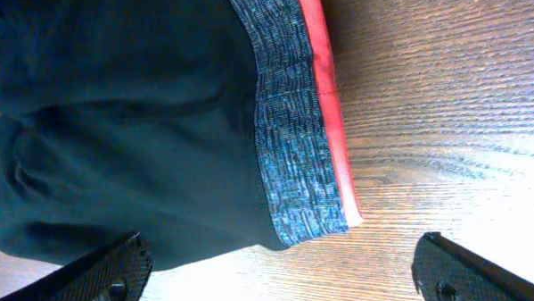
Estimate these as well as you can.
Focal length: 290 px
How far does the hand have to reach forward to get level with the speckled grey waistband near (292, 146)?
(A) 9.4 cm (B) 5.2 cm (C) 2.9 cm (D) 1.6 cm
(B)
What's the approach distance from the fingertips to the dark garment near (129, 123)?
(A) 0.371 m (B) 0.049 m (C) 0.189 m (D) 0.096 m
(D)
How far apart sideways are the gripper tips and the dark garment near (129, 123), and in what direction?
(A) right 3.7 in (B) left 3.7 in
(B)
